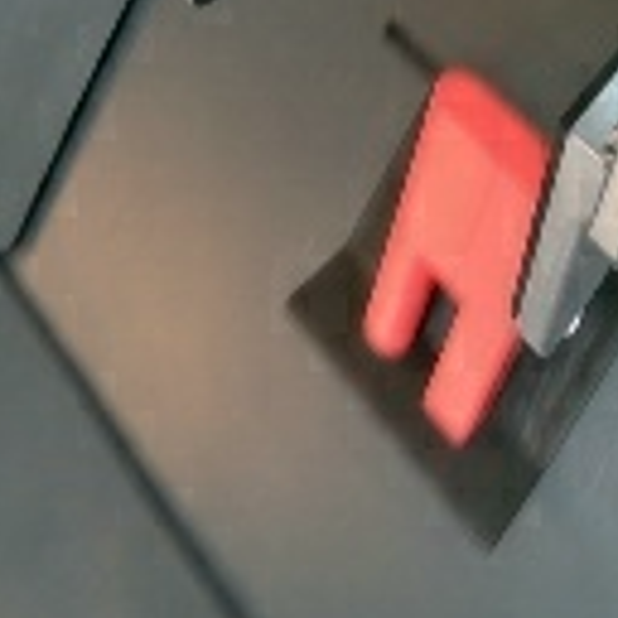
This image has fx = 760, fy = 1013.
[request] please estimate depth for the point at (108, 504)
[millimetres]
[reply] 407
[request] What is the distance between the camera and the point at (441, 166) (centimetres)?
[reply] 27.1
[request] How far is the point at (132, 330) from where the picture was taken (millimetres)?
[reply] 426
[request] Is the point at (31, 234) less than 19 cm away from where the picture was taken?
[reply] nope
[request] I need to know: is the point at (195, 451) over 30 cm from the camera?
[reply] yep
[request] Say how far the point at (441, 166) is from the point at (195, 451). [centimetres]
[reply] 19.8
